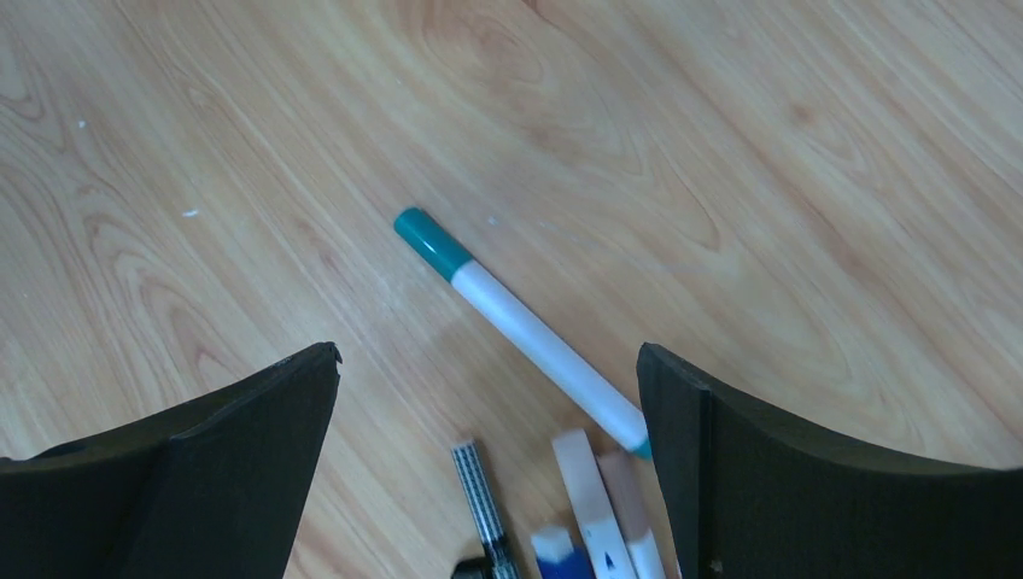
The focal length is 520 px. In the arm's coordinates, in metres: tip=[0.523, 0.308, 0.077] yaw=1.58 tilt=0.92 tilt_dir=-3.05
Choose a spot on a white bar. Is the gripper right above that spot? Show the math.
White bar: at (524, 328)
Where the gripper would land: (504, 345)
Gap right in the picture ≈ 0.008 m
Gap up in the picture ≈ 0.006 m
Picture right, in the arm's axes = (cos(yaw), sin(yaw)) = (cos(1.58), sin(1.58)) = (-0.009, 1.000)
Picture up, in the arm's axes = (-sin(yaw), cos(yaw)) = (-1.000, -0.009)
Move = gap right * picture right + gap up * picture up = 0.008 * (-0.009, 1.000) + 0.006 * (-1.000, -0.009) = (-0.006, 0.008) m
Target = tip + move = (0.523, 0.308) + (-0.006, 0.008) = (0.517, 0.316) m
Length of the move = sqrt((-0.006)^2 + 0.008^2) = 0.010 m
Lined up (within 0.02 m)? 0.010 < 0.02, so yes
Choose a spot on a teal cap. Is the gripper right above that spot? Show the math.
Teal cap: at (416, 228)
Where the gripper would land: (504, 345)
Gap right in the picture ≈ -0.031 m
Gap up in the picture ≈ 0.042 m
Picture right, in the arm's axes = (cos(yaw), sin(yaw)) = (cos(1.58), sin(1.58)) = (-0.009, 1.000)
Picture up, in the arm's axes = (-sin(yaw), cos(yaw)) = (-1.000, -0.009)
Move = gap right * picture right + gap up * picture up = -0.031 * (-0.009, 1.000) + 0.042 * (-1.000, -0.009) = (-0.042, -0.031) m
Target = tip + move = (0.523, 0.308) + (-0.042, -0.031) = (0.481, 0.277) m
Length of the move = sqrt((-0.042)^2 + (-0.031)^2) = 0.052 m
Lined up (within 0.02 m)? 0.052 >= 0.02, so no
